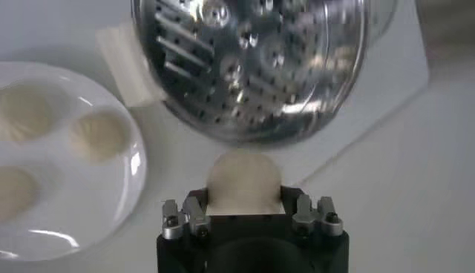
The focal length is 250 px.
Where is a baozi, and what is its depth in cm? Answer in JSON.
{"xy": [244, 180], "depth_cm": 22.7}
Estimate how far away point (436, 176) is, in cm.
65.8
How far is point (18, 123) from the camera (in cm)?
39.0
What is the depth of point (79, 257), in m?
0.461
